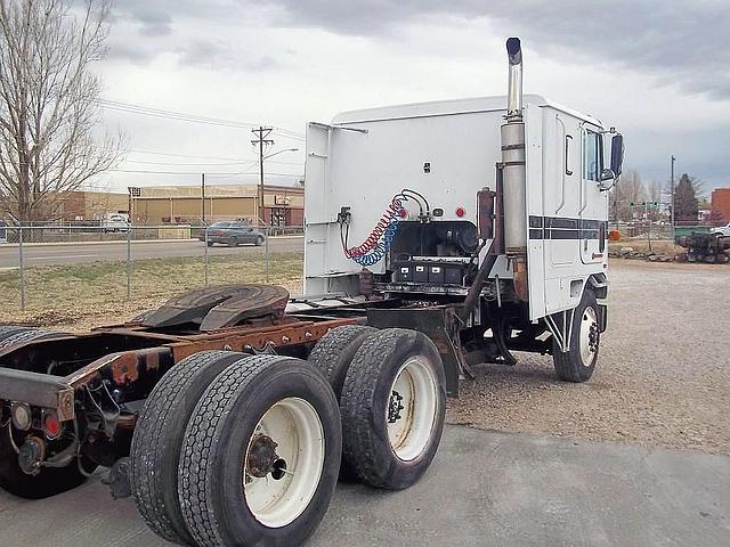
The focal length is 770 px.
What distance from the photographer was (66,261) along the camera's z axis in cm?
2267

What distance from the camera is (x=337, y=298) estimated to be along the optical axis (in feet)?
26.7

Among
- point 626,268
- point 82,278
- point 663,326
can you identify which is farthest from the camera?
point 626,268

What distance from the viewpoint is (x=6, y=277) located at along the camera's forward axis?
17906mm

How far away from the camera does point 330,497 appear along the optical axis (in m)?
4.39

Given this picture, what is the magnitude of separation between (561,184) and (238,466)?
5185 millimetres

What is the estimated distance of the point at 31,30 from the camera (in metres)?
34.1

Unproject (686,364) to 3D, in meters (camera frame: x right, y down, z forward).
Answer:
(4.14, 1.17, 9.95)

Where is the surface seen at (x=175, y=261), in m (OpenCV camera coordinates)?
(-6.08, -0.38, 24.67)

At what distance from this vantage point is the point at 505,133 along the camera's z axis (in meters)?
7.03

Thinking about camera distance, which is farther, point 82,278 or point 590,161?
point 82,278

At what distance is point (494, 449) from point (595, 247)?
12.1ft

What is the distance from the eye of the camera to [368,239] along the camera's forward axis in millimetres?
8180

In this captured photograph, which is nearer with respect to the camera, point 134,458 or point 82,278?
point 134,458

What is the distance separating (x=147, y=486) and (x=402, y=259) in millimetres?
4801

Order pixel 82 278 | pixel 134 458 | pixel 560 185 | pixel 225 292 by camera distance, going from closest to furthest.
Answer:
1. pixel 134 458
2. pixel 225 292
3. pixel 560 185
4. pixel 82 278

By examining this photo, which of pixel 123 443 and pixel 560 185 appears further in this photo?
pixel 560 185

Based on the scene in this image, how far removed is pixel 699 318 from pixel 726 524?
11.2m

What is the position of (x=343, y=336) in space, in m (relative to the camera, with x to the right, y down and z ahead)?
(-0.15, 0.44, 5.34)

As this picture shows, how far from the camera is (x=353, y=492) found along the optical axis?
16.8ft

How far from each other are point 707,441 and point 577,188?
3020 mm

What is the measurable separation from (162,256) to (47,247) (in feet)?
19.0

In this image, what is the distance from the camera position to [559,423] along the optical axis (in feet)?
22.9
